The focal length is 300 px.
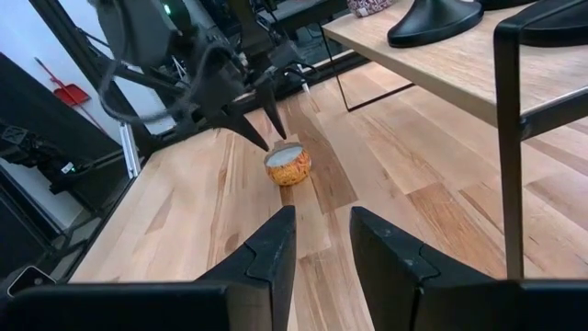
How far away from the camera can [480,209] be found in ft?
0.863

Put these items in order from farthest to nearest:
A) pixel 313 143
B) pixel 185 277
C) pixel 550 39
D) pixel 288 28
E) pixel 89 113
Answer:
pixel 89 113 > pixel 288 28 > pixel 313 143 > pixel 185 277 > pixel 550 39

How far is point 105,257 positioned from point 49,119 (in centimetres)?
277.5

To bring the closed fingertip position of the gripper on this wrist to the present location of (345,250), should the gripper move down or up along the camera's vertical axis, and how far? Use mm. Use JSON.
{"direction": "down", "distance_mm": 60}

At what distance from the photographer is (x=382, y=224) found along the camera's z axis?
0.087 meters

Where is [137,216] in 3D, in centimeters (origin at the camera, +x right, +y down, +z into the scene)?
(-27.3, 8.3, 49.4)

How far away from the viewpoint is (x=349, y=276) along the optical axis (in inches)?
10.09

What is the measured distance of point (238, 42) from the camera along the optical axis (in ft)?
1.123

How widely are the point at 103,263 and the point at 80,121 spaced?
2988mm

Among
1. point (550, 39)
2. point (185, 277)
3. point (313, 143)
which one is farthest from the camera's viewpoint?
point (313, 143)

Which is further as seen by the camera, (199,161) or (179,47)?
(199,161)

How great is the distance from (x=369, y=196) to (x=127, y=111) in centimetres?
64.4

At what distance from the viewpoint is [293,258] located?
0.091 m

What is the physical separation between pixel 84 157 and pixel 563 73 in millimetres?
990

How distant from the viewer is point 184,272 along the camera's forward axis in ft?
1.103

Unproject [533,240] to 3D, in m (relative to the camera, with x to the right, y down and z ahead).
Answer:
(0.177, 0.056, 0.223)

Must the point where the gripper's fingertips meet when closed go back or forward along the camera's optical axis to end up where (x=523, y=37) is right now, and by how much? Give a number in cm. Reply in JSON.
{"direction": "forward", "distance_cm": 4.5}

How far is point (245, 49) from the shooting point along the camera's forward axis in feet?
1.131

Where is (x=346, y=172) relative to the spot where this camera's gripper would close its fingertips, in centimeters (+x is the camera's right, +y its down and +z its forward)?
(4.9, -1.2, 27.2)

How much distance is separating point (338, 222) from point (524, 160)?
7.63 inches

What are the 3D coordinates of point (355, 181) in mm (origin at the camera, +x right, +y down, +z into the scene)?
(66, 18, 361)

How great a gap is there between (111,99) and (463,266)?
2.634ft

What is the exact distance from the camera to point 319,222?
0.326m

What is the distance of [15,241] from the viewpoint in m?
2.168

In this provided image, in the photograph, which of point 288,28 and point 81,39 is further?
point 288,28

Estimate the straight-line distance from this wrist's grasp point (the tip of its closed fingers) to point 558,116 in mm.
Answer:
96
